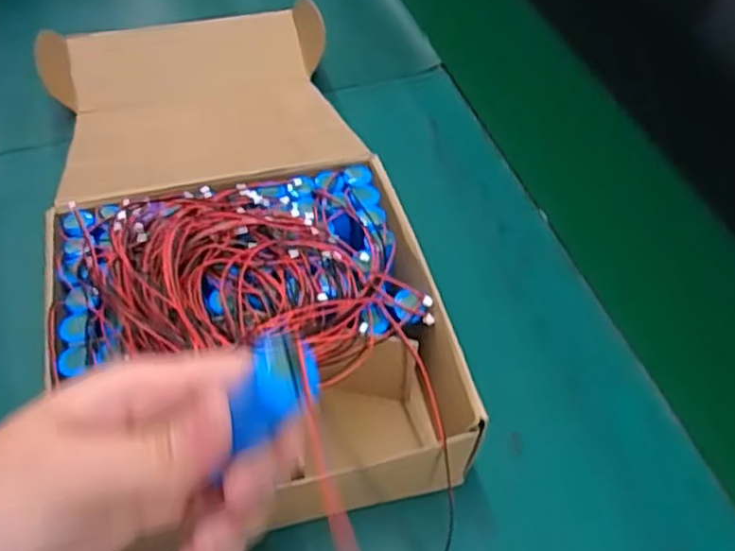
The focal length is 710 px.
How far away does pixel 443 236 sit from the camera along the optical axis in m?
0.543

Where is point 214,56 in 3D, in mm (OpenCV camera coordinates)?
(-134, -192, 616)

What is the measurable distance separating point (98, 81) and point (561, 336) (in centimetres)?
42.9

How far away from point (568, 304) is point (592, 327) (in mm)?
25

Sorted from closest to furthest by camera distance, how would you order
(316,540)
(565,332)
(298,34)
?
(316,540) < (565,332) < (298,34)

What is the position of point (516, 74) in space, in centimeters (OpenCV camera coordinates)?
(17.7, -23.9, 83.8)

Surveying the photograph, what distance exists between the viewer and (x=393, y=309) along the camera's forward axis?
1.252 ft

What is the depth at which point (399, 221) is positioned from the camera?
0.419 metres

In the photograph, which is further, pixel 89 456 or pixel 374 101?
pixel 374 101

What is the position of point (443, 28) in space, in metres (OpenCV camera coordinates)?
(0.096, -0.312, 0.893)

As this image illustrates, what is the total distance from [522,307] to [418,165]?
0.154m

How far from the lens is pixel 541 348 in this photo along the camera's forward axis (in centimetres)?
47.3

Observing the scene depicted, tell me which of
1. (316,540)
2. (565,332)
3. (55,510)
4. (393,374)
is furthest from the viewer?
(565,332)

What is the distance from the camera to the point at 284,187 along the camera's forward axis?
0.436 m

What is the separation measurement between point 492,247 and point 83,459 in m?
0.375

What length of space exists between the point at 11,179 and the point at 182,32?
0.639 feet

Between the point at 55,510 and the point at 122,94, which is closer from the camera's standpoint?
the point at 55,510

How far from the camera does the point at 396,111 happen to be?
23.88 inches

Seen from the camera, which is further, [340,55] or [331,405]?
[340,55]

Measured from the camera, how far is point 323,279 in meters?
0.393

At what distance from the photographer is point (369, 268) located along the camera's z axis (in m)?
0.395

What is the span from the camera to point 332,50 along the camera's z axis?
25.13 inches

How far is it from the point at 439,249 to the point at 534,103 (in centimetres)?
36.4
